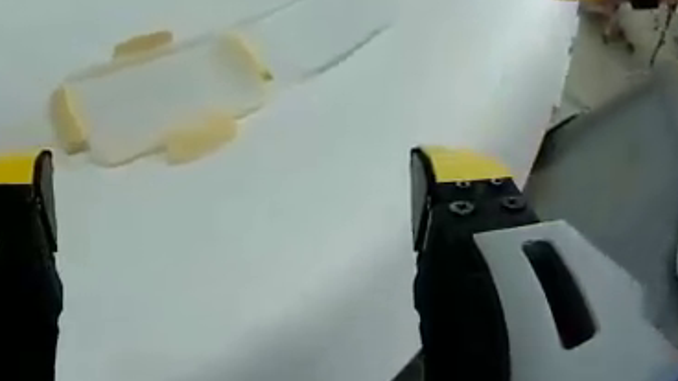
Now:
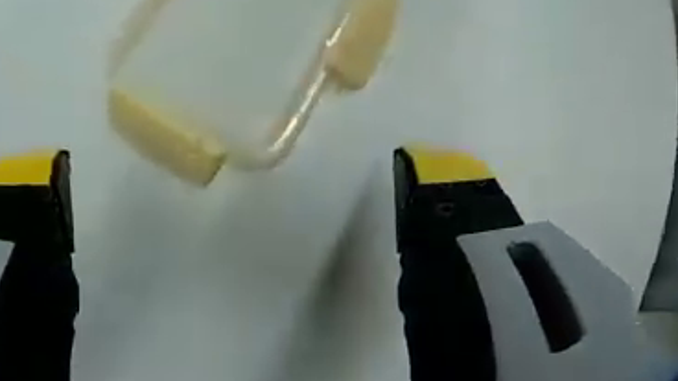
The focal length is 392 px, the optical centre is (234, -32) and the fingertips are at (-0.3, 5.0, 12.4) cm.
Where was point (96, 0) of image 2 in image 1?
[82, 47]
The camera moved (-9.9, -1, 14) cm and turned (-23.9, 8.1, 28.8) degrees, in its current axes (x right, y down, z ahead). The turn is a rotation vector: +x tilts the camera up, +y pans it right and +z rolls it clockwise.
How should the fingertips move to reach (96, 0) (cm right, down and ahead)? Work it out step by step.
Match in image 1: (82, 47)
Lens distortion: small
With the camera's turn undone = (82, 47) rotated by (23.9, -8.1, -28.8) degrees = (42, -32)
Parallax in x = 42 - 96 = -54 px
Pixels from centre = 42 - 234 = -192 px
Depth = (focal length * move right - pixels from centre * move ahead) / parallax = (392 * (-9.9) - (-192) * 14) / (-54) = (-3880.8 - (-2688)) / (-54) = -1192.8 / (-54) = 22.1 cm
Right of the camera ≈ -8.1 cm
Down from the camera ≈ 1.9 cm
From the fingertips = (right, down, depth) - fingertips = (-8.1, 1.9, 22.1) - (-0.3, 5.0, 12.4) = (-7.8, -3.1, 9.7) cm
Between the fingers? no
